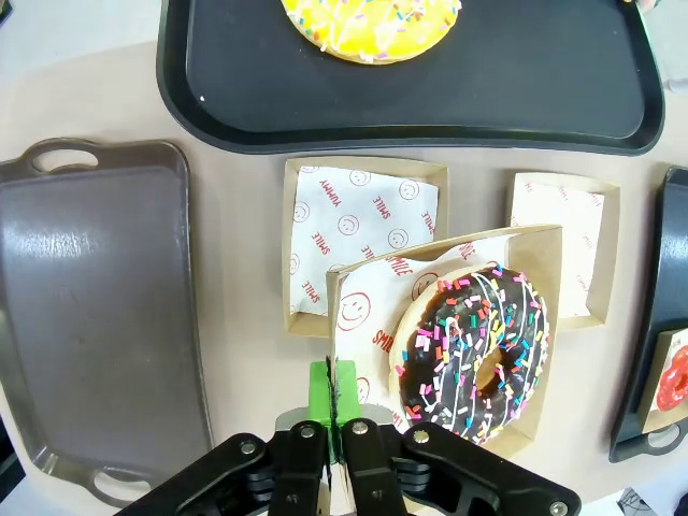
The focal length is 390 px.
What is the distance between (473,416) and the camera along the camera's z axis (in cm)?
16.6

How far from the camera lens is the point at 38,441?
359 millimetres

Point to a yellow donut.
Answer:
(371, 24)

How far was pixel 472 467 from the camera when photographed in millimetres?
83

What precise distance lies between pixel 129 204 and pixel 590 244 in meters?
0.45

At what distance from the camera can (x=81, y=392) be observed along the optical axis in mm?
350

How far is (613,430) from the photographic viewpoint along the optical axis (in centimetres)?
39.6

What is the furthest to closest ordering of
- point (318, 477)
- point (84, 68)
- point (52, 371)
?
point (52, 371) → point (84, 68) → point (318, 477)

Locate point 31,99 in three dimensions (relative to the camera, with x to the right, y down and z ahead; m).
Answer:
(-0.335, -0.176, 0.293)

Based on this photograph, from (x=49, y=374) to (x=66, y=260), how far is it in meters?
0.15

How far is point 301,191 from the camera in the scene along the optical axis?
325mm

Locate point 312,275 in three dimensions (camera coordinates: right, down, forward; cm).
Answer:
(-2.7, 1.1, 33.9)

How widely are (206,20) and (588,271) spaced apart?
445 millimetres

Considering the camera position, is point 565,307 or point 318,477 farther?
point 565,307

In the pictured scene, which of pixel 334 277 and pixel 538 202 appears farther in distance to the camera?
pixel 538 202

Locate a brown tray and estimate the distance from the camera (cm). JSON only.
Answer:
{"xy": [98, 324], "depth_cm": 33.6}

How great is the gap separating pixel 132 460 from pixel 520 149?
535 millimetres

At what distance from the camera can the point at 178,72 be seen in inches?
11.12

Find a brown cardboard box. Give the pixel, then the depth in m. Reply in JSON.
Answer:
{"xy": [538, 253], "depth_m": 0.179}

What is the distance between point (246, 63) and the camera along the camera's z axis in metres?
0.30
